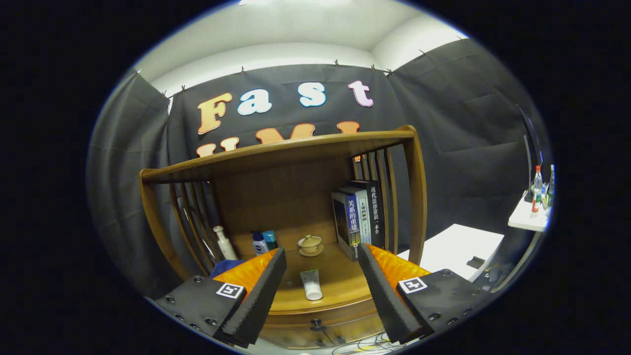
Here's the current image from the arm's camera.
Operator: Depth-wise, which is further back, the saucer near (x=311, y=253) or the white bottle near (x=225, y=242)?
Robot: the saucer
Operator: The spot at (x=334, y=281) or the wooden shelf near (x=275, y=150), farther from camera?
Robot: the spot at (x=334, y=281)
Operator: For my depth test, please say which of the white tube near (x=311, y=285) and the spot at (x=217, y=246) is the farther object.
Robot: the spot at (x=217, y=246)
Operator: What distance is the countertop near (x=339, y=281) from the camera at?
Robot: 35.9 cm
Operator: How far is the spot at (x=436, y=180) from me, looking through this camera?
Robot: 103.3 cm
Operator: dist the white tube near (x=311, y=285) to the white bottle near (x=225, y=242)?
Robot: 32.0 cm
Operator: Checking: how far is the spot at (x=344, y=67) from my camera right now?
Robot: 90.9 cm
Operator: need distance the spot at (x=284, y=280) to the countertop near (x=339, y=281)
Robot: 15.9 cm
